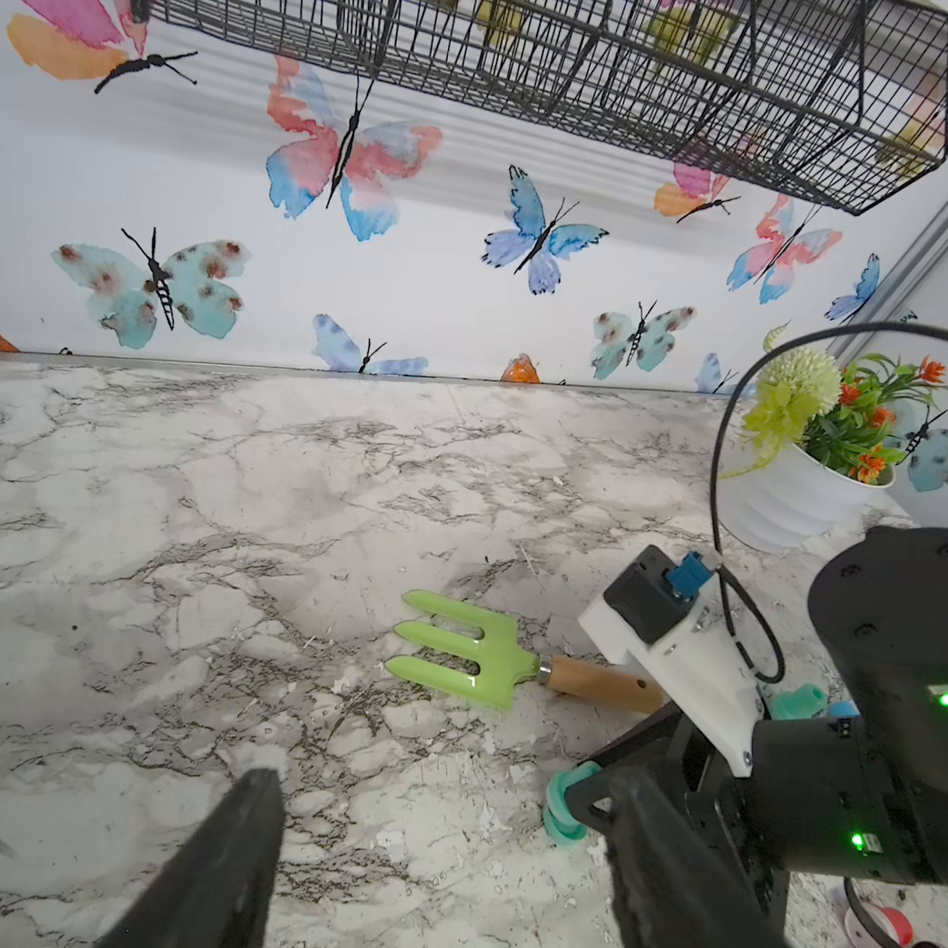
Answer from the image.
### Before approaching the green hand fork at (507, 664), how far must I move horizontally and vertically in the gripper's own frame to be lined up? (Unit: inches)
1.9 right, 7.3 down

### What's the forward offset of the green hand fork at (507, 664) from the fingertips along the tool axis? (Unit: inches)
8.7

